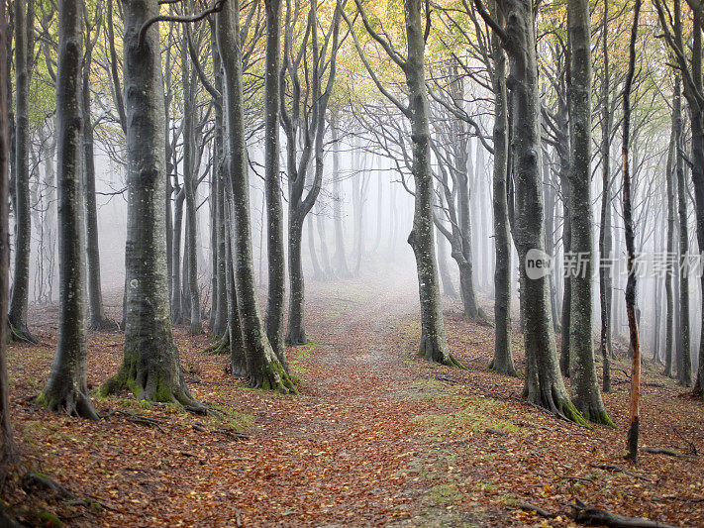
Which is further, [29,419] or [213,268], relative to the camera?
[213,268]

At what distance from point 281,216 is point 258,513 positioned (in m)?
6.94

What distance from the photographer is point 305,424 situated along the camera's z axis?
760 cm

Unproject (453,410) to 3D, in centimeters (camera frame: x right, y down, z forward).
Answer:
(154, 222, 764)

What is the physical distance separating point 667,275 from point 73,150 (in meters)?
15.1

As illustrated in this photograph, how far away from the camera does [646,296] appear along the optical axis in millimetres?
45810

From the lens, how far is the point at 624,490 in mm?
4736

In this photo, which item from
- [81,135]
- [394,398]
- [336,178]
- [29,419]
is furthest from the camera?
[336,178]

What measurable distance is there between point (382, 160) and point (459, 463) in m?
51.6

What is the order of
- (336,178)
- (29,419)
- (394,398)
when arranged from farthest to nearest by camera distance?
(336,178)
(394,398)
(29,419)

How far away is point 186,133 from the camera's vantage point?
15.1 metres

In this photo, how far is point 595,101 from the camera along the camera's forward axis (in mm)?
18202

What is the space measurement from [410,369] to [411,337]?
435cm

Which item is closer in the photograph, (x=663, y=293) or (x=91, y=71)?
(x=91, y=71)

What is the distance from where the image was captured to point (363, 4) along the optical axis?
15.1 meters

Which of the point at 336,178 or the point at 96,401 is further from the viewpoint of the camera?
the point at 336,178

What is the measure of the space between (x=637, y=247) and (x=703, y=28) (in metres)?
25.9

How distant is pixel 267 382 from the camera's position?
9122 mm

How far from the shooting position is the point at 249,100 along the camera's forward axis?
19.1m

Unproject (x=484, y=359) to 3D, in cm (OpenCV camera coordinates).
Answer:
(342, 245, 1303)

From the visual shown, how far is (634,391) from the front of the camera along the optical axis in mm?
5968

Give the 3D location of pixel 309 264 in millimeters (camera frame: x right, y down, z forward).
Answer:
(-3595, 2, 42539)

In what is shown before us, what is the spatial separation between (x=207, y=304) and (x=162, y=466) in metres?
19.2
